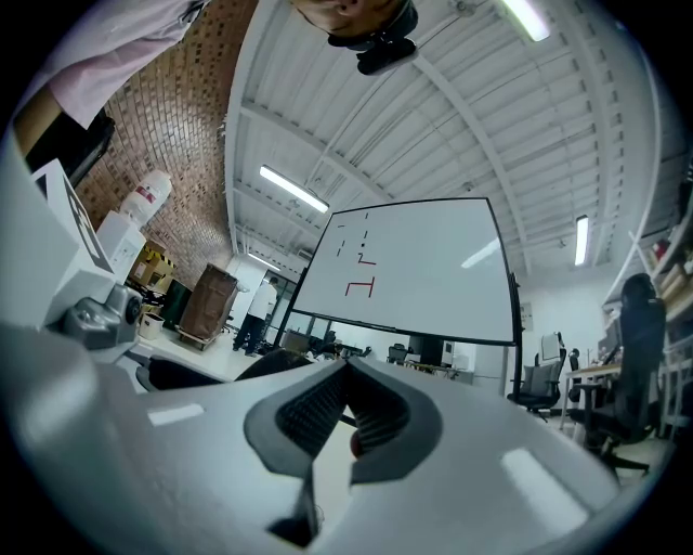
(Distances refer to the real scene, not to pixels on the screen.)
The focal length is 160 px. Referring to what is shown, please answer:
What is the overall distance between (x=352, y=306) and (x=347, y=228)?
2.030 ft

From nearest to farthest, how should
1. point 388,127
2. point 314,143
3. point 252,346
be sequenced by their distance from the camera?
point 388,127 < point 314,143 < point 252,346

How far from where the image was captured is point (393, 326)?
0.700 m

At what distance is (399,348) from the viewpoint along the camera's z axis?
3994mm

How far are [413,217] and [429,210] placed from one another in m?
0.117

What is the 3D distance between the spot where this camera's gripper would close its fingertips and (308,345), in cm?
530.1

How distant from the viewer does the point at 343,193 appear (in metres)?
2.513

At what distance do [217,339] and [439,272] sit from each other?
140.45 inches

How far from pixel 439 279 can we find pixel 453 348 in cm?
229.1

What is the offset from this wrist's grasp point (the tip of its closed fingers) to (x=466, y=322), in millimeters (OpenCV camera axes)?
(497, 135, 469)

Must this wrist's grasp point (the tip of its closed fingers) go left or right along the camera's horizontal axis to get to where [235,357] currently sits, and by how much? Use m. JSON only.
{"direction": "left", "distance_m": 1.721}

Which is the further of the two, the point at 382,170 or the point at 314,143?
the point at 382,170

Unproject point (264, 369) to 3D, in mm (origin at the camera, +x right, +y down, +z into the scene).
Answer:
(-61, 68, 104)

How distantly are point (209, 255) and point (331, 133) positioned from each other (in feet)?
11.763

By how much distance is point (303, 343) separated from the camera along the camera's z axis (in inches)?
189.41

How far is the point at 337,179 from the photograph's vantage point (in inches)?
90.57

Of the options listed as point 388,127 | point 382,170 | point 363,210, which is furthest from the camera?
point 382,170

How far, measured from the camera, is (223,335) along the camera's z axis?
3038mm

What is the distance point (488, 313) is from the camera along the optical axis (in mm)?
546

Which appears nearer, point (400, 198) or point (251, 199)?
point (400, 198)

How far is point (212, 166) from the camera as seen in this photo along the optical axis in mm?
1635

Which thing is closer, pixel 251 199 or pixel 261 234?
pixel 251 199

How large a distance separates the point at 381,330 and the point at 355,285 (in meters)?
0.290

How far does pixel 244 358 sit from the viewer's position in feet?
7.355

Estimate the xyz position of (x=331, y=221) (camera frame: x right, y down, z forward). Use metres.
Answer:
(-0.130, -0.459, 1.308)

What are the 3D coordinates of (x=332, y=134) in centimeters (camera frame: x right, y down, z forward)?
(-18.6, -181.7, 169.4)

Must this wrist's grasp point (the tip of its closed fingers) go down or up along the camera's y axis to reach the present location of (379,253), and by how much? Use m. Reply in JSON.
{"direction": "up", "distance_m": 0.194}
